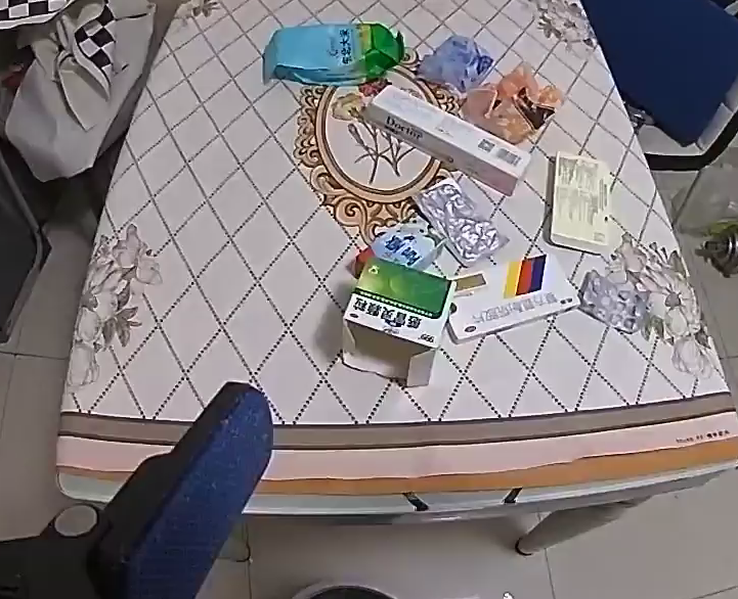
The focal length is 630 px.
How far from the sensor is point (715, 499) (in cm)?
128.8

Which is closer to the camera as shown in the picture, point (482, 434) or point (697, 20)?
point (482, 434)

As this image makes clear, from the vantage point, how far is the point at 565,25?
97.0 centimetres

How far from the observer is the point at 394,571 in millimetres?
1208

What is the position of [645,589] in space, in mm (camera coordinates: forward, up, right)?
(1183, -657, 551)

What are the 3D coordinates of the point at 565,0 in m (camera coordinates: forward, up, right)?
(1.014, 0.543, 0.341)

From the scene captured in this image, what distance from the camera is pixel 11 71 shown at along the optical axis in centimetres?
122.0

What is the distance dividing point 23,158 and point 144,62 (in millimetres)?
394

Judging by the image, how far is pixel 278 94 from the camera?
2.712 ft

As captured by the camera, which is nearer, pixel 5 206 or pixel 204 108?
pixel 204 108

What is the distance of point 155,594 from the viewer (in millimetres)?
87

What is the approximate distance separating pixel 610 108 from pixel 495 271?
37.0 centimetres

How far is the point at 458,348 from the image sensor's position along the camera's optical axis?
2.120ft

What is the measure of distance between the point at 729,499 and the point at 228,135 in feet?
4.39

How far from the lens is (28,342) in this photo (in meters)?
1.40

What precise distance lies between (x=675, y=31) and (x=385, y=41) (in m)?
0.74
